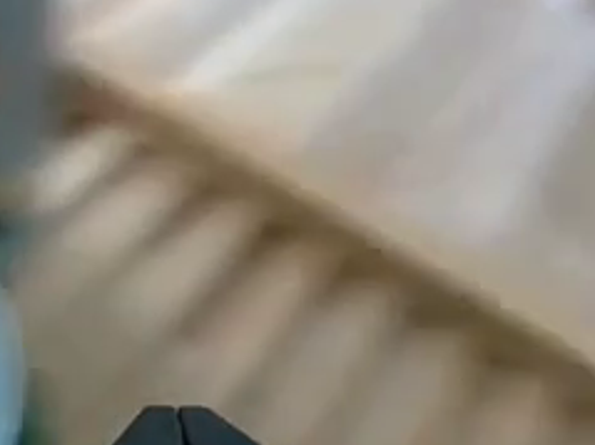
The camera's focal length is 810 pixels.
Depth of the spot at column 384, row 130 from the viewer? Approximately 34.6 centimeters.
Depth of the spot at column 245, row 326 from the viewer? Approximately 25.7 centimeters.
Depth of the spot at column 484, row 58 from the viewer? Approximately 40.0 centimeters.
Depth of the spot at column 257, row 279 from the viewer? Approximately 27.1 centimeters.
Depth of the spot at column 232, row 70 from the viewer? Approximately 34.4 centimeters.
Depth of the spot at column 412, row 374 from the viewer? Approximately 26.4 centimeters.
